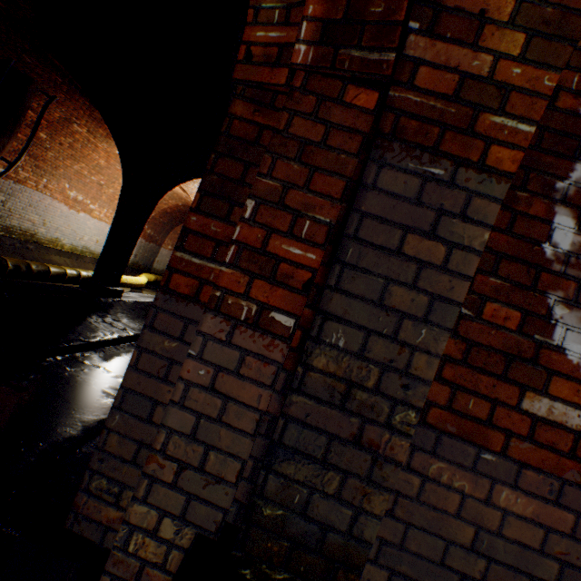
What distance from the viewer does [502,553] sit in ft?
3.54

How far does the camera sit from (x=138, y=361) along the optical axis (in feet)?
4.19

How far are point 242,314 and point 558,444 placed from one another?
50.6 inches

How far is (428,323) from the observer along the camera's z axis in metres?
0.97

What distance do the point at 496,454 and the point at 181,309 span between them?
1387 mm

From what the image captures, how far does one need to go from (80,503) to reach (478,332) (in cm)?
181

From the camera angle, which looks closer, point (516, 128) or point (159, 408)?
point (516, 128)

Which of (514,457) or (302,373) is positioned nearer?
(302,373)

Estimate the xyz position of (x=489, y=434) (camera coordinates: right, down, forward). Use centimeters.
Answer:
(76, 55, 111)

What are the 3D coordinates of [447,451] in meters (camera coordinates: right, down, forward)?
(0.60, 0.62, 1.12)

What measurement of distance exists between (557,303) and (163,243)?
1857 centimetres

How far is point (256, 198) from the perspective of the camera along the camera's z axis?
1.13 m

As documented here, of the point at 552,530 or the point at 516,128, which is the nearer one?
the point at 516,128

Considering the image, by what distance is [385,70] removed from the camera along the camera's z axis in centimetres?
109

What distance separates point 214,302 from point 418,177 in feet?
2.81

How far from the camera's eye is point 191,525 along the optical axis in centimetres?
106

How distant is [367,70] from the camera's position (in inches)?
43.5

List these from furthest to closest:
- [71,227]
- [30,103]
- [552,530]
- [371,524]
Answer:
1. [71,227]
2. [30,103]
3. [552,530]
4. [371,524]

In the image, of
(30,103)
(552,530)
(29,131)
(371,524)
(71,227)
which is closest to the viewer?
(371,524)

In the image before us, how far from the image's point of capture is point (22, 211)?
30.0 feet

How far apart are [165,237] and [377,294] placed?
18.2 meters

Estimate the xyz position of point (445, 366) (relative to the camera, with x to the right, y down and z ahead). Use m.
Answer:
(0.61, 0.30, 1.14)

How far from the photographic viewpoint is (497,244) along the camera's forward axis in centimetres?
116
